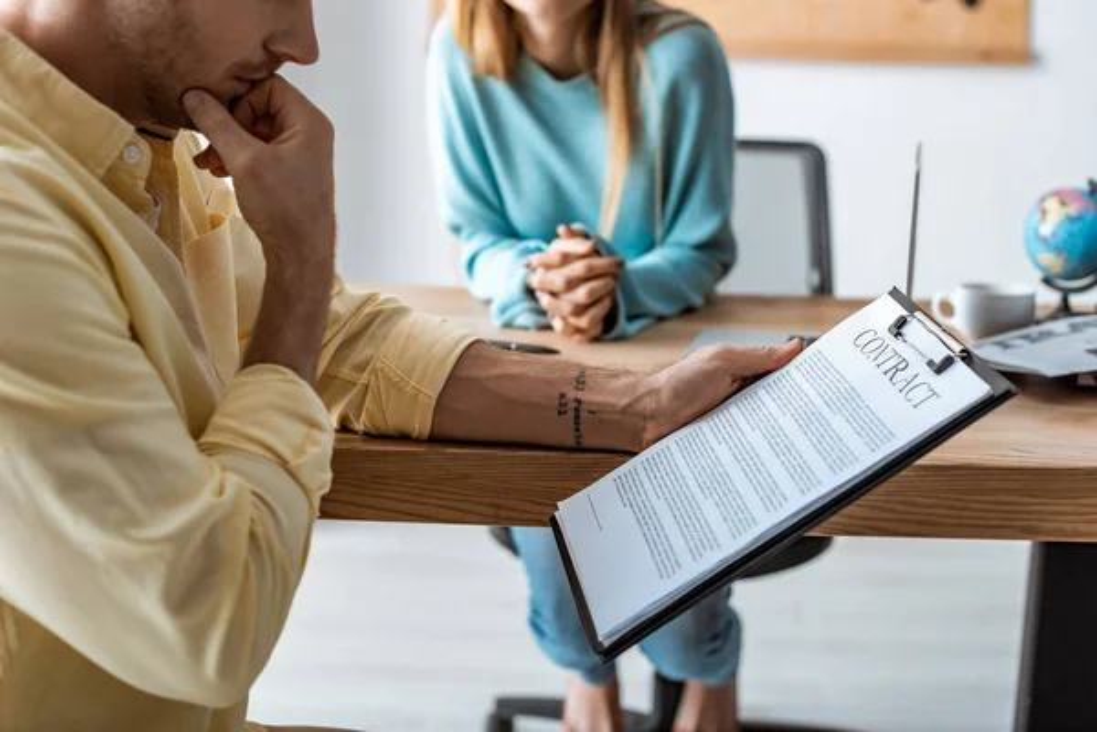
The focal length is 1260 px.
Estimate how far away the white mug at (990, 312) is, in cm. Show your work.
Edge pixels: (938, 320), (1035, 292)
Actual size ≈ 10.7 cm
Size in pixels = √((1035 − 938)² + (320 − 292)²) = 101 px
Depth = focal length × actual size ÷ size in pixels = 1260 × 10.7 ÷ 101 = 133.5 cm
